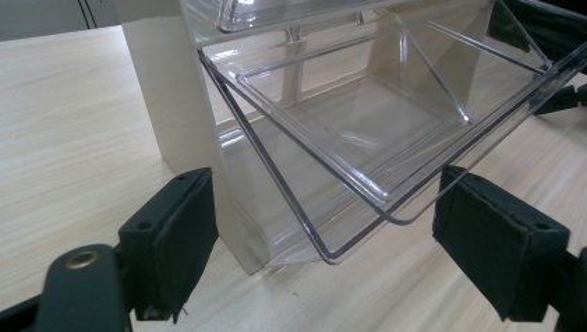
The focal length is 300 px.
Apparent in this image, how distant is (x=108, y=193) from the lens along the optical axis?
0.698 feet

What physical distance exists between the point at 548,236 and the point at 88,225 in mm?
228

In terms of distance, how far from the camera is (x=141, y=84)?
194 millimetres

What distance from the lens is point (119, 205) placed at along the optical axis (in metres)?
0.21

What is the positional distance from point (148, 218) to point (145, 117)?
23.7 centimetres

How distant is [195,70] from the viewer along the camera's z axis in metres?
0.12

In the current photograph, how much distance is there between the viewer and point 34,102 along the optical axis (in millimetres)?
277

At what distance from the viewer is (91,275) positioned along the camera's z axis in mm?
55

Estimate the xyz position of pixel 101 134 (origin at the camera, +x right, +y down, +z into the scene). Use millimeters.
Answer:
(-163, -27, 255)

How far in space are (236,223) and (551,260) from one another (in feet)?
0.42

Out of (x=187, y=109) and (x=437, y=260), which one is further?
(x=437, y=260)

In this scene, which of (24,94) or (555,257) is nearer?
(555,257)

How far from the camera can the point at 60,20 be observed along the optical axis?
125.2 centimetres

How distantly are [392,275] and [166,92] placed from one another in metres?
0.17

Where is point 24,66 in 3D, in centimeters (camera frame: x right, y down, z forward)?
(-28.4, -10.5, 31.8)

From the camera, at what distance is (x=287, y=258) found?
18.7 centimetres

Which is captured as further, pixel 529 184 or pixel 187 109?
pixel 529 184

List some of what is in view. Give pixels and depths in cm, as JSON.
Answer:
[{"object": "white side wall", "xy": [173, 96], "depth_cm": 15.4}]
